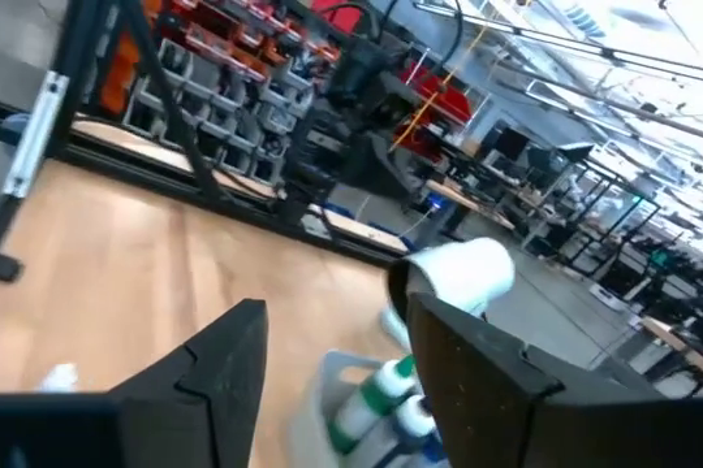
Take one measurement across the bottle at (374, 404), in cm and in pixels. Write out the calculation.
Physical size ≈ 3.1 cm
Endpoints: (358, 387), (385, 415)
Size in the image = √((385 − 358)² + (415 − 387)²) = 39 px
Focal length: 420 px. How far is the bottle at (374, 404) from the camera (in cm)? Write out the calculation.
Distance from the camera = focal length × physical size / size in the image = 420 × 3.1 / 39 = 33.4 cm
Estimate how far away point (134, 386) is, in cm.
6.0
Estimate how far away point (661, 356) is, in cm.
213.3
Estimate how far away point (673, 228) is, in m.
4.53
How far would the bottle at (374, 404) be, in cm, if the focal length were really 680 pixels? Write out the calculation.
Distance from the camera = focal length × physical size / size in the image = 680 × 3.1 / 39 = 54.1 cm
